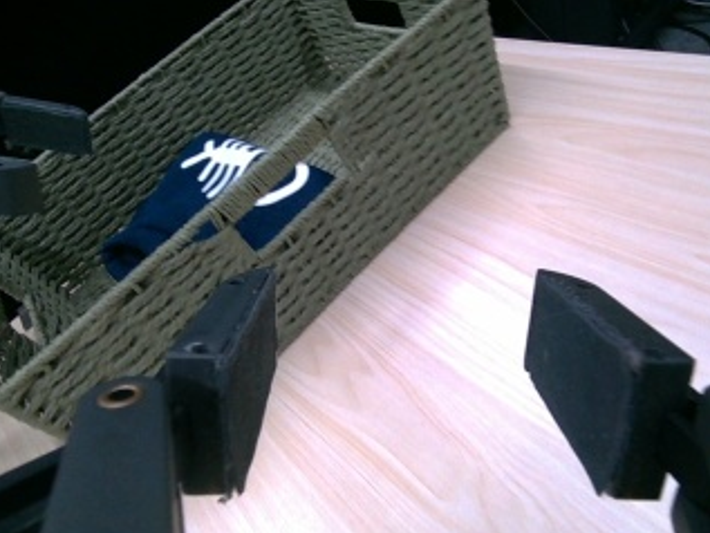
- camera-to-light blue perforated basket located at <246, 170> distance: light blue perforated basket not visible
- point <381, 231> range from camera: 0.358 meters
- direct distance point <390, 513>–the basket located at <408, 99>: 0.252 meters
